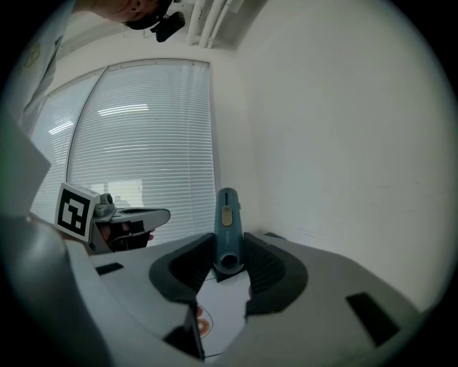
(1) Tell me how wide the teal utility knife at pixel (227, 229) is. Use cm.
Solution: 2.9 cm
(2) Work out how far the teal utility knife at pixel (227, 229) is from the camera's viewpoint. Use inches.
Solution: 4.1 in
